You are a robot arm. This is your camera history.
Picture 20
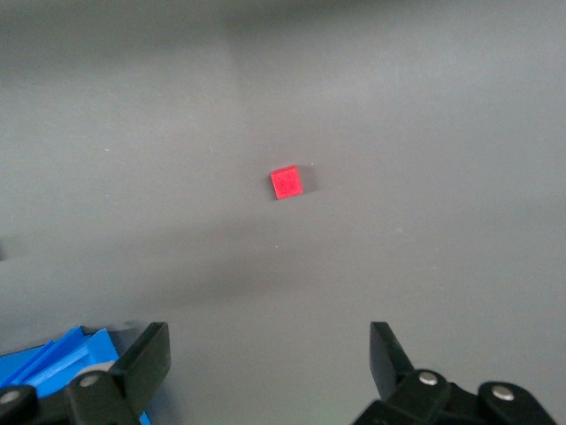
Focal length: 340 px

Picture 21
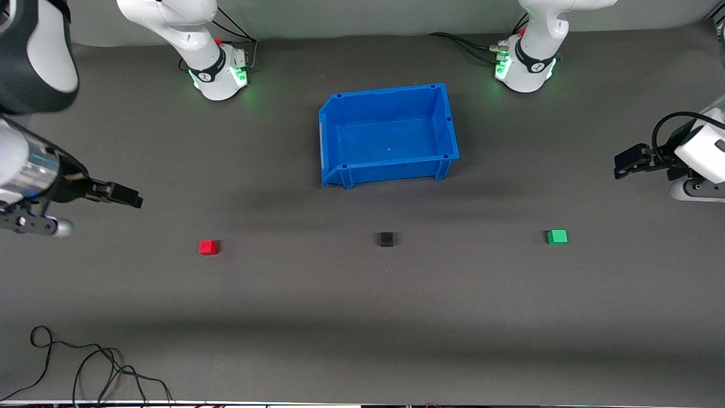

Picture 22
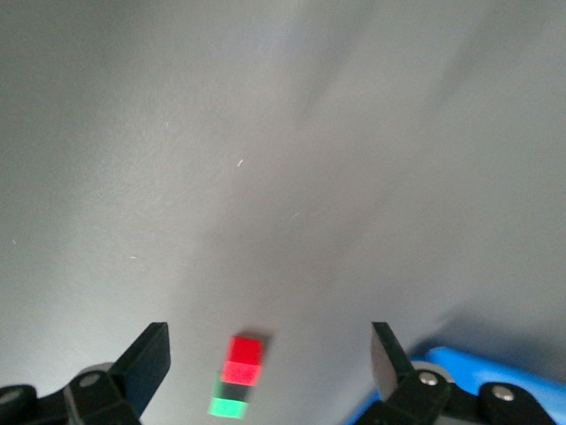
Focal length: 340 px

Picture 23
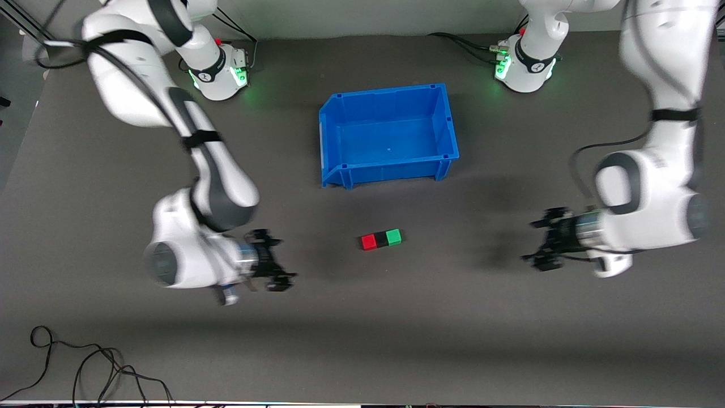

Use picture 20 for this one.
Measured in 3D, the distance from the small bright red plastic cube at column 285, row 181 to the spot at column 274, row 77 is 0.144 m.
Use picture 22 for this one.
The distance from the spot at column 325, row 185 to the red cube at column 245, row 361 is 0.211 m.
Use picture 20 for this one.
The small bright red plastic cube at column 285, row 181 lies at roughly 0.485 m from the camera.
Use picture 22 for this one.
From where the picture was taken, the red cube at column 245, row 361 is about 0.367 m away.
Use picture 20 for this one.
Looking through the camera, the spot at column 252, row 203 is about 0.519 m away.
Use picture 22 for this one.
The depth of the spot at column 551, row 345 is 0.420 m.
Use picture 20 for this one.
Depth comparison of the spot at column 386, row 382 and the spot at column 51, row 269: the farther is the spot at column 51, row 269.
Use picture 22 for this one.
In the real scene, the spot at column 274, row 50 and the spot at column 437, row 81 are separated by 0.124 m, point to point.
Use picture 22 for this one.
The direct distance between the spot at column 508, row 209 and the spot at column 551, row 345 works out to 0.232 m.
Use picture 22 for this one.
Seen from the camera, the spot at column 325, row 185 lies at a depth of 0.295 m.
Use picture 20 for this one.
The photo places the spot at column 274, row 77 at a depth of 0.471 m.
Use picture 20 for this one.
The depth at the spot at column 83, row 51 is 0.470 m.
